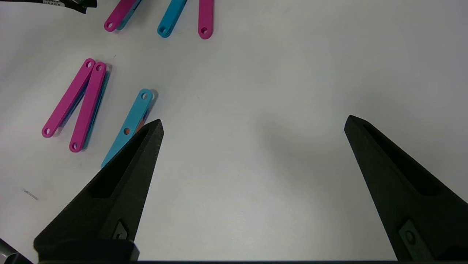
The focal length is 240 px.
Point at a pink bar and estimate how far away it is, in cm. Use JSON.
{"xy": [95, 85], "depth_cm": 32.6}
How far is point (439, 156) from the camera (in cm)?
22.2
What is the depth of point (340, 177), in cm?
23.9
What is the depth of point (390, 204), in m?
0.087
